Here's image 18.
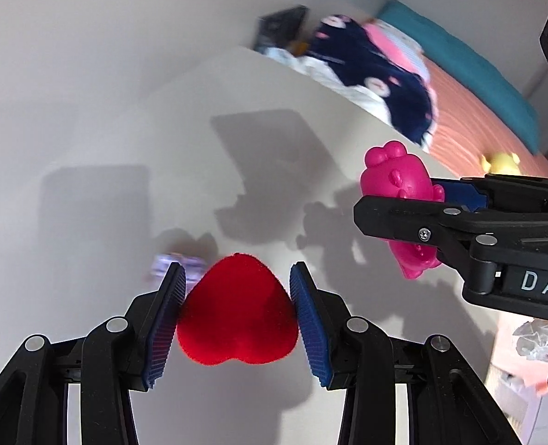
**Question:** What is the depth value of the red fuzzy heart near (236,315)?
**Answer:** ~9.8cm

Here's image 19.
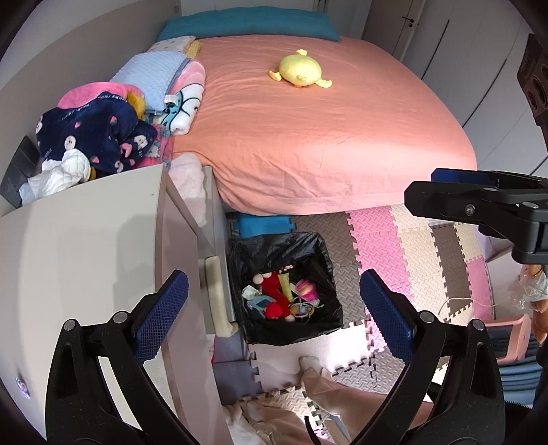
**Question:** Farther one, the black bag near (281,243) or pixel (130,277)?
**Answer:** the black bag near (281,243)

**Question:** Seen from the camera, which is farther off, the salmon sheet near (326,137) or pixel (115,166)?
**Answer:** the salmon sheet near (326,137)

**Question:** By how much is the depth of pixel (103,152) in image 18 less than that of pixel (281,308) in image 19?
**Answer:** 47.1cm

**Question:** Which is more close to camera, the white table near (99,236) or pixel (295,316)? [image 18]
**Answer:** pixel (295,316)

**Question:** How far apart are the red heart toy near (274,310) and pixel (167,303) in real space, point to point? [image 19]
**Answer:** ~64.4cm

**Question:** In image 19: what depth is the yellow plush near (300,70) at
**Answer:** ~63.3cm

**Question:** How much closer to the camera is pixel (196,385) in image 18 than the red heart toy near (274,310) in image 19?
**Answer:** 52.1cm

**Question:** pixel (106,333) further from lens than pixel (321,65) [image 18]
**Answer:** no

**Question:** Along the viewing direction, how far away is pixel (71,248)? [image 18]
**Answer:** ~16.4cm

